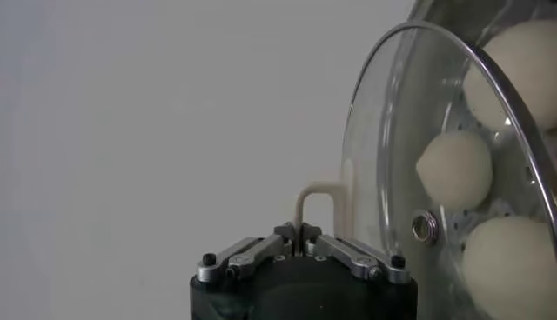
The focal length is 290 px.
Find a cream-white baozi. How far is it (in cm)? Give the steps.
Location: (453, 166)
Edge pixels: (450, 132), (459, 209)
Size in pixels = √((459 - 450)² + (209 - 132)²) = 78 px
True size ≈ 6.8 cm
Distance from the camera = focal length · true size / size in pixels = 290 · 6.8 / 78 = 25.3 cm
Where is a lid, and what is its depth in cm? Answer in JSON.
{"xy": [446, 150], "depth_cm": 25.0}
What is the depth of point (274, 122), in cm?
55.9
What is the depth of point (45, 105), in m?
0.54
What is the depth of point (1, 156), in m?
0.54
